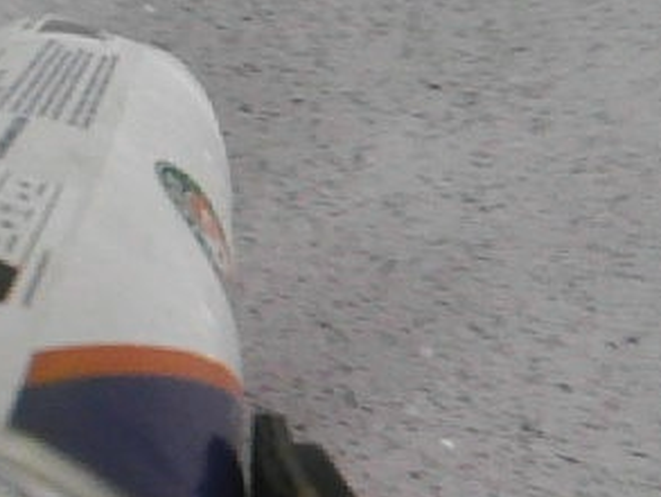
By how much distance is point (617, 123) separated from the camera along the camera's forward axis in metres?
0.352

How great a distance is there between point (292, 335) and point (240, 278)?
0.022 meters

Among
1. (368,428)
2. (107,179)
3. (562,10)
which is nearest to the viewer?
(107,179)

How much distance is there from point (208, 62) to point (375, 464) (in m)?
0.128

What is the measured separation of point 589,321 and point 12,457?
26.8 centimetres

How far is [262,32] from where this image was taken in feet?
1.099

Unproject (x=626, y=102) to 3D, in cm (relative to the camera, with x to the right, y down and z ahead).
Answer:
(9.0, -4.5, 35.4)

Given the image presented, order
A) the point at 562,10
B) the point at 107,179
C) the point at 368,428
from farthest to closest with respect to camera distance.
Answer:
the point at 562,10
the point at 368,428
the point at 107,179

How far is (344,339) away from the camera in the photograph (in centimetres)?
32.1

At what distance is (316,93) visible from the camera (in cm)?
33.4

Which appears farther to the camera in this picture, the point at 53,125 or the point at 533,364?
the point at 533,364

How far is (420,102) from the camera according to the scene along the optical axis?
0.340 meters

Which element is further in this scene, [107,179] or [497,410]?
[497,410]

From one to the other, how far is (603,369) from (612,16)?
0.111 meters

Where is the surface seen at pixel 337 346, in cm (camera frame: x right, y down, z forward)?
(0.2, 2.8, 32.0)

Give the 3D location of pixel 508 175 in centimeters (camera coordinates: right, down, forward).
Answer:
(5.3, -2.2, 34.1)

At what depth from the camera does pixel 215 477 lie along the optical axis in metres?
0.113

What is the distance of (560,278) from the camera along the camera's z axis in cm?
33.8

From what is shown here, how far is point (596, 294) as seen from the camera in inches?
13.34

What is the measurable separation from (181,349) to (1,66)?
4.05 inches

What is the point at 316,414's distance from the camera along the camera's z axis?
315 mm

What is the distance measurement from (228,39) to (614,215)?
0.128 m

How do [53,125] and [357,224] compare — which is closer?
[53,125]
